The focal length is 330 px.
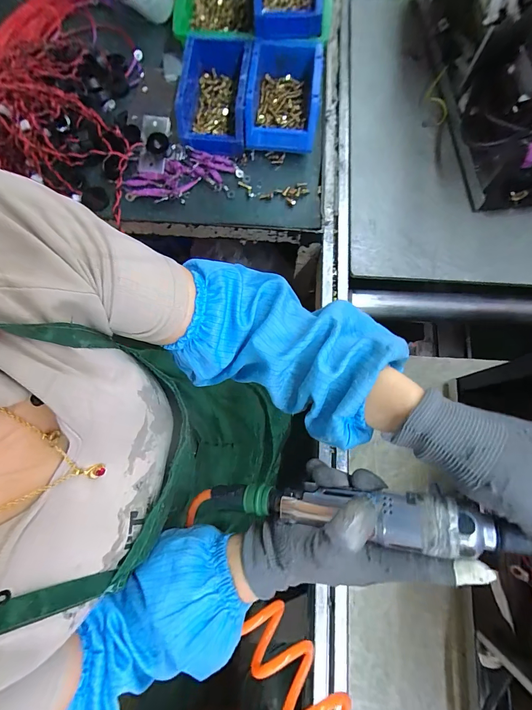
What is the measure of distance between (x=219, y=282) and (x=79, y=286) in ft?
0.363

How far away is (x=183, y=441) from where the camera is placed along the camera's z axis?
276mm

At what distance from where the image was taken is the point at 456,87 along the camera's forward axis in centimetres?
58.9

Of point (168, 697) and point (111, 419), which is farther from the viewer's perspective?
point (168, 697)

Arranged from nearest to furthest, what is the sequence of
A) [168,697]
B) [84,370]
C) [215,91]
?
[84,370]
[215,91]
[168,697]

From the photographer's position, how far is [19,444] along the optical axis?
0.192 m

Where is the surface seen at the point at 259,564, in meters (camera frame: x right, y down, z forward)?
(-0.006, 0.175, 0.273)

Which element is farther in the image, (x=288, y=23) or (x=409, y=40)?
(x=409, y=40)

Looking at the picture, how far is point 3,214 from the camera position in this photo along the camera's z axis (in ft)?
0.583

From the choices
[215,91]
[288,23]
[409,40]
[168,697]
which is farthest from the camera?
[168,697]

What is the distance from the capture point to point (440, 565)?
23.3 cm

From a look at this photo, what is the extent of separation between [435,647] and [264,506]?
32.0 cm

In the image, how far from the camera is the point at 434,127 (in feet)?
1.896

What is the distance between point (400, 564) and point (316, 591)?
0.759 feet

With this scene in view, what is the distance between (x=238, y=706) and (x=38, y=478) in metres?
1.222

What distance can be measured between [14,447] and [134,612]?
18.9 centimetres

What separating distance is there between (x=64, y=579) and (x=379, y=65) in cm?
86.8

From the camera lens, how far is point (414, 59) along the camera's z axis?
62.0cm

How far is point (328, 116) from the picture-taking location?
58.7 centimetres

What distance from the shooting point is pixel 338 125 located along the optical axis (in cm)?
61.1

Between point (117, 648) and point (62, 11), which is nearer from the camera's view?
point (117, 648)

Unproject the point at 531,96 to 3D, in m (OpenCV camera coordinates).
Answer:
(0.378, -0.368, 0.464)

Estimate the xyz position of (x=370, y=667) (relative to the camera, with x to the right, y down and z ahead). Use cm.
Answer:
(12.5, 37.4, 39.0)
